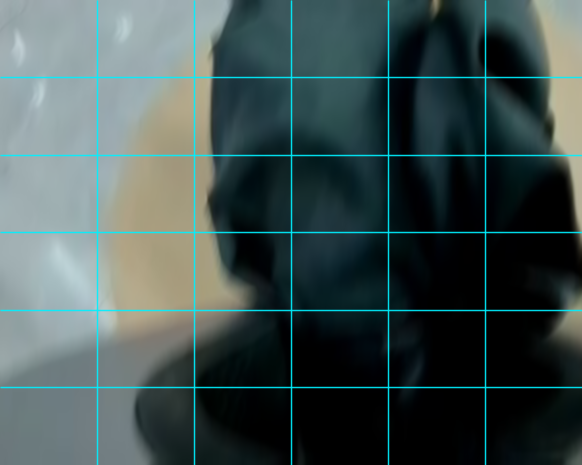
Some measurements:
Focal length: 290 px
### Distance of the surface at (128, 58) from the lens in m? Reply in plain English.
0.655 meters from the camera.

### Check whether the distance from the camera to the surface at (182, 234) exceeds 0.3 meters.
Yes

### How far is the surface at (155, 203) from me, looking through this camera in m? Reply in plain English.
I'd estimate 0.595 meters.

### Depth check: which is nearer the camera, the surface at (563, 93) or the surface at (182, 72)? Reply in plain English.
Looks like the surface at (563, 93).

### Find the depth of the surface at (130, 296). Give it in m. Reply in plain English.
Approximately 0.562 meters.

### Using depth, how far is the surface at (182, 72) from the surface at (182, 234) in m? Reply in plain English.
Approximately 0.388 meters.

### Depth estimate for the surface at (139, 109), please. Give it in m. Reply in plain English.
Around 0.633 meters.

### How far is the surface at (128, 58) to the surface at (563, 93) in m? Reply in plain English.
I get 0.893 meters.

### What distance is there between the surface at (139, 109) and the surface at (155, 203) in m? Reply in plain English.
About 0.234 meters.

